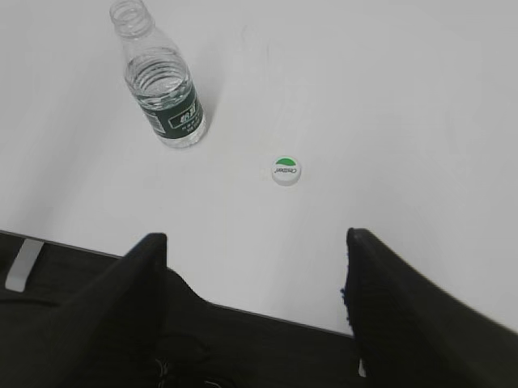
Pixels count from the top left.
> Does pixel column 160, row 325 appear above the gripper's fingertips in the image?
no
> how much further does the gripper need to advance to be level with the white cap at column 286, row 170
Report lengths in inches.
11.3
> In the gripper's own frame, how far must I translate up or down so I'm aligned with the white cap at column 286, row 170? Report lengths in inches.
3.6 down
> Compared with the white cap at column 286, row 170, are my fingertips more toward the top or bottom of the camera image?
bottom
